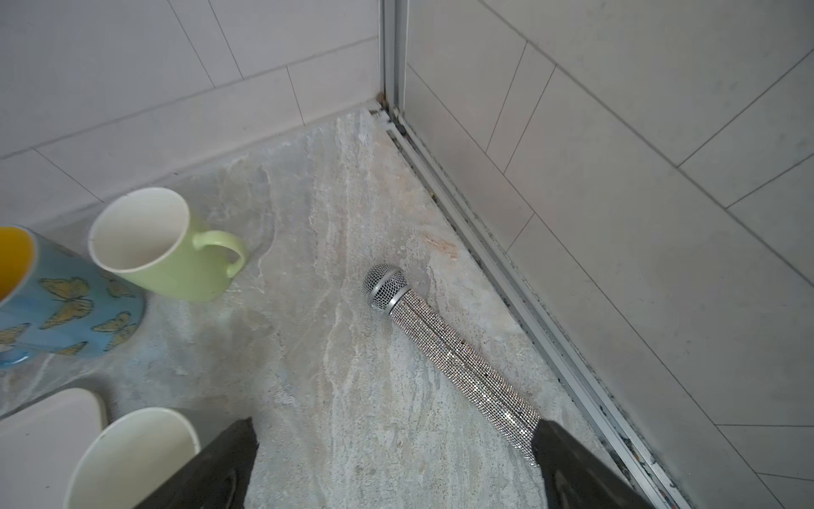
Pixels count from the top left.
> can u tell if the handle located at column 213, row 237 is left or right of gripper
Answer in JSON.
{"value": "left"}
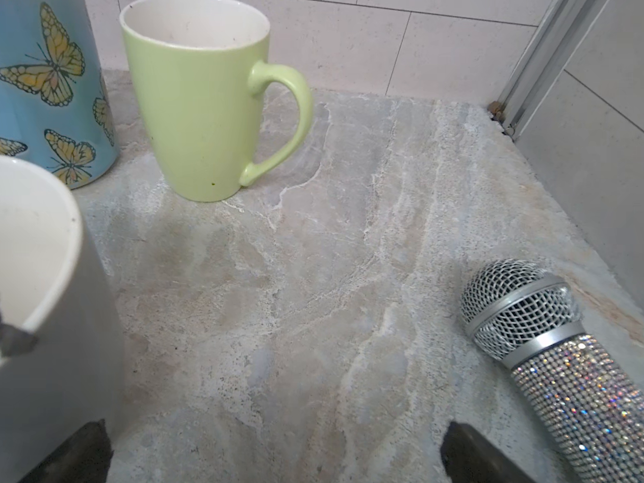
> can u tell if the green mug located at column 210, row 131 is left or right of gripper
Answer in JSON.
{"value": "left"}
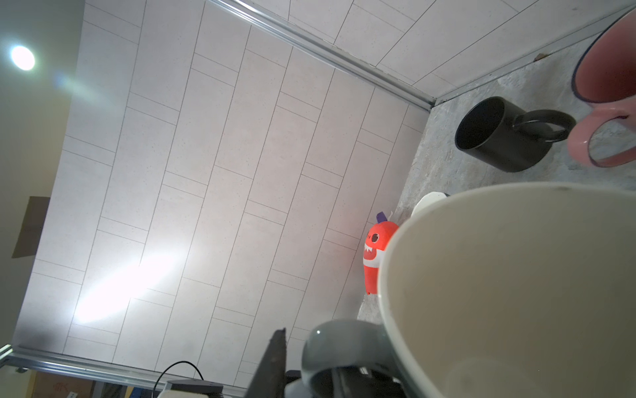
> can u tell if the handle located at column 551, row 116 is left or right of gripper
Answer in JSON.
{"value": "right"}
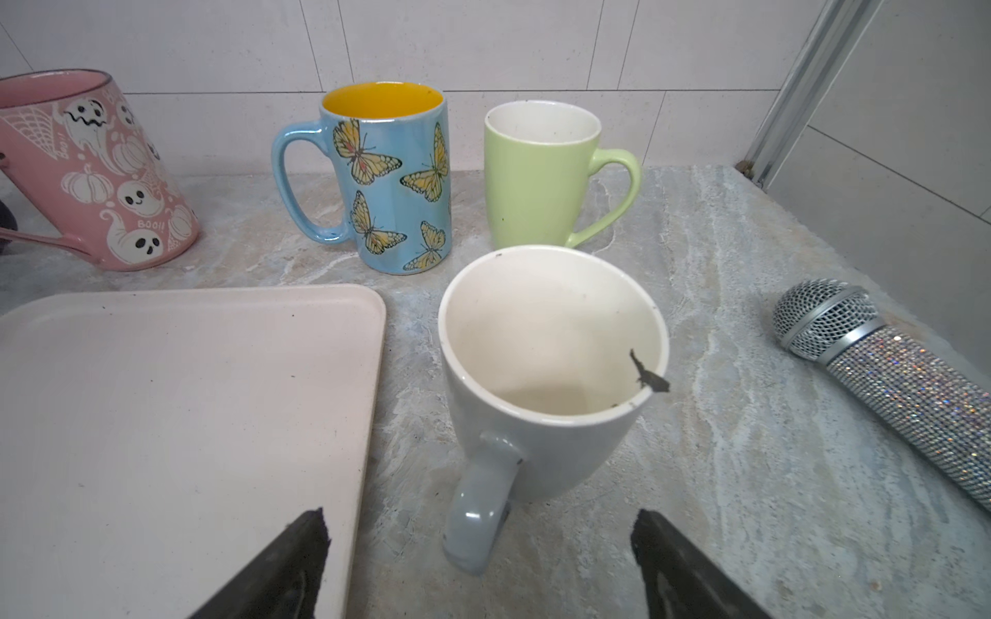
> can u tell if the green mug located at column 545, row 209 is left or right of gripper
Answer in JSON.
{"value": "right"}
